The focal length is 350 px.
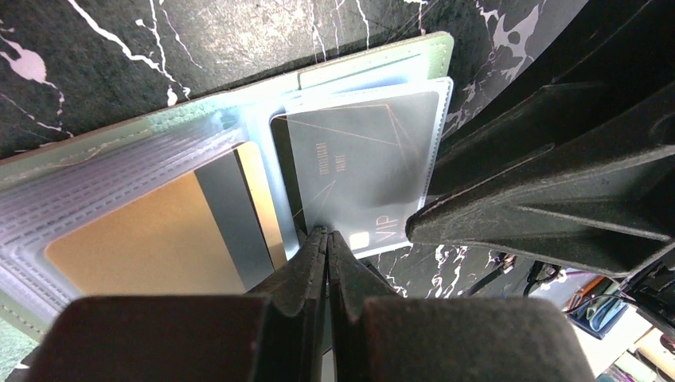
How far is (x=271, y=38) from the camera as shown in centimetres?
9.6

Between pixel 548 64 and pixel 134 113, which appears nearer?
pixel 134 113

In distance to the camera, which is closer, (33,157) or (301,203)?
(33,157)

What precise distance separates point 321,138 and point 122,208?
6.5 centimetres

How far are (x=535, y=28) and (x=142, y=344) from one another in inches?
7.36

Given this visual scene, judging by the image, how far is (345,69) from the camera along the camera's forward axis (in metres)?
0.111

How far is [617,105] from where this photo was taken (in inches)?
4.38

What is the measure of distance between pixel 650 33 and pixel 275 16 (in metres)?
0.113

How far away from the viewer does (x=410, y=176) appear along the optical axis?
0.475ft

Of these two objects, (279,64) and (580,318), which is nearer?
(279,64)

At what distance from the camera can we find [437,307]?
3.3 cm

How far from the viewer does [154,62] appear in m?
0.085

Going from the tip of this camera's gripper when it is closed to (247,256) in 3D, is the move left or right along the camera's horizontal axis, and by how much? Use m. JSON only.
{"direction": "left", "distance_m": 0.031}

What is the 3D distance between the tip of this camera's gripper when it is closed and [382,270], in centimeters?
7.8

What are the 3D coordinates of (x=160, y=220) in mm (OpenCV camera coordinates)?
(-54, 8, 109)

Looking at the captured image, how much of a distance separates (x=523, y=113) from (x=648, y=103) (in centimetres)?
3.5

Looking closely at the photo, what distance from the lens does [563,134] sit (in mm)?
118

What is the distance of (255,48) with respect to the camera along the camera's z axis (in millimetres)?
96

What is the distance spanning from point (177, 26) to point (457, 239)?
0.115 meters

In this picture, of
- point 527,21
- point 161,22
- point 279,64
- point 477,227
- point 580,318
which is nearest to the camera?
point 161,22

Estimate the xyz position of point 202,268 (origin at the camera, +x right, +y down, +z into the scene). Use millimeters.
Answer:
(-49, 28, 130)

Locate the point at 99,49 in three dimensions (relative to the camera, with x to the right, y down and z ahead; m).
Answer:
(-0.053, -0.033, 0.078)

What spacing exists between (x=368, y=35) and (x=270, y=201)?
0.218ft

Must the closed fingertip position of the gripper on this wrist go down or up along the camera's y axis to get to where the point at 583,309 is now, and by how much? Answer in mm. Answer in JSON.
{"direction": "down", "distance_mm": 231}

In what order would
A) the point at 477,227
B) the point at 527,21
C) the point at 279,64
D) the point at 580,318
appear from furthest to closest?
the point at 580,318 → the point at 527,21 → the point at 477,227 → the point at 279,64

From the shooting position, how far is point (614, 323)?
744mm

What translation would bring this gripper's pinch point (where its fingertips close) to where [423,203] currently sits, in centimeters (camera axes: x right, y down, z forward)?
(4.4, -1.4, 0.8)
